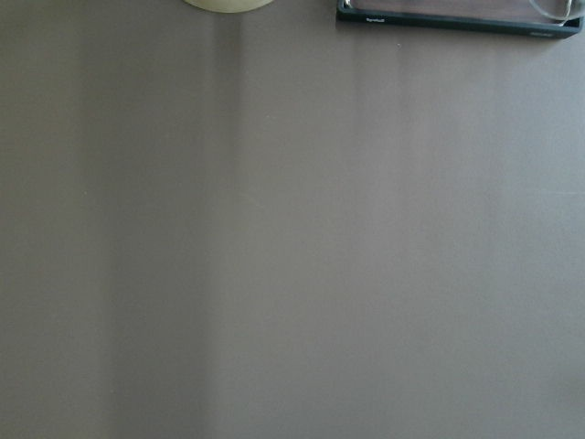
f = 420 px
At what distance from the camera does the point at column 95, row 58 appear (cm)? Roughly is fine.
37 cm
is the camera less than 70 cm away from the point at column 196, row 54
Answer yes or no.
yes
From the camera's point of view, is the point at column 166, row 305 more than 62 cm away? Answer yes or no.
no
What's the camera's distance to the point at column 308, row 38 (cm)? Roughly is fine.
38 cm
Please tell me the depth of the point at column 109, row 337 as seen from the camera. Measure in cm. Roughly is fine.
38 cm
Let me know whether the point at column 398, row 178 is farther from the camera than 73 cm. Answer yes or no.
no
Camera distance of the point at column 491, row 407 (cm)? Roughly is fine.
39 cm
